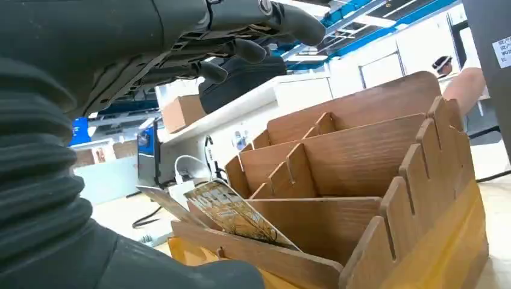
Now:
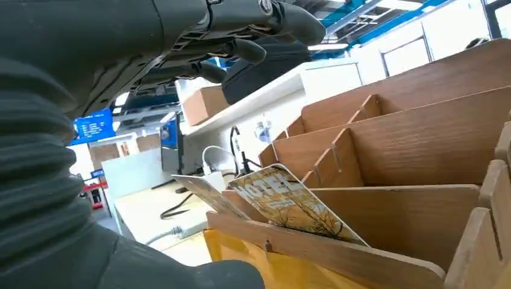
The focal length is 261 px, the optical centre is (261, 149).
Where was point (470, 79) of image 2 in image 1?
[403, 103]
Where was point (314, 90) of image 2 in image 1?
[287, 102]
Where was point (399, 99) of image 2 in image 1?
[348, 118]
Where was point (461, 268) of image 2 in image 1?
[353, 265]
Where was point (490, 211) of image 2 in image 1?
[385, 218]
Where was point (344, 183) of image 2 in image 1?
[297, 194]
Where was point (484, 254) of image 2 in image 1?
[377, 254]
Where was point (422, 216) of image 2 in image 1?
[345, 223]
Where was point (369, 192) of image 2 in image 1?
[305, 203]
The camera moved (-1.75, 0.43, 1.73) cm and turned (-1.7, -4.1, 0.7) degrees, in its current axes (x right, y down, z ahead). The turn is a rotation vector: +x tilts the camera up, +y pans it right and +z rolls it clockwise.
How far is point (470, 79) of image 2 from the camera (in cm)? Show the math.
Same point in image 1: (403, 103)
Lens distortion: small
Corrected for the turn = (403, 103) rotated by (1.7, 4.1, -0.7) degrees = (429, 91)
Shift in x = 429 - 470 = -41 px
Pixels from centre = 429 - 261 = 168 px
Depth = (focal length * move right - pixels from centre * move ahead) / shift = (261 * (-1.75) - 168 * 1.73) / (-41) = (-456.75 - 290.64) / (-41) = -747.39 / (-41) = 18.2 cm
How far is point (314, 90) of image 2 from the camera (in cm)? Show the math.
Same point in image 1: (287, 102)
Lens distortion: small
Corrected for the turn = (287, 102) rotated by (1.7, 4.1, -0.7) degrees = (306, 93)
Shift in x = 306 - 314 = -8 px, too small to triangulate
Depth ~ 56.7 cm
